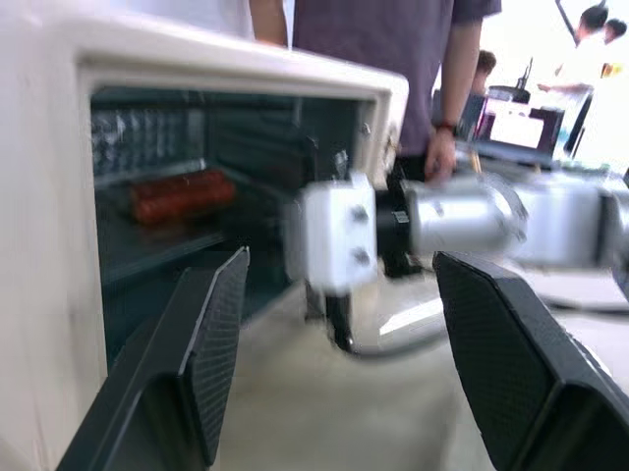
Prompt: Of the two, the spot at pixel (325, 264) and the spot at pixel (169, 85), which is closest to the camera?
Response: the spot at pixel (169, 85)

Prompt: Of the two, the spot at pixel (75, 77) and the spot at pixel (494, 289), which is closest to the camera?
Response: the spot at pixel (494, 289)

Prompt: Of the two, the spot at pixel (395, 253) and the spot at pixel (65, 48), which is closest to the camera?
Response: the spot at pixel (65, 48)

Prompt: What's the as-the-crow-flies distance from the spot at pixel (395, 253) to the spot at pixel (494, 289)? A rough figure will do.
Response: approx. 6 in

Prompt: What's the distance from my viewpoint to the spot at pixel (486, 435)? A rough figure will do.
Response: approx. 3 in

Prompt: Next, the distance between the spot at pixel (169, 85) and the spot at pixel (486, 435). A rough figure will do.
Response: approx. 6 in

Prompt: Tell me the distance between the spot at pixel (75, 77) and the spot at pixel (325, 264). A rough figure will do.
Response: approx. 5 in

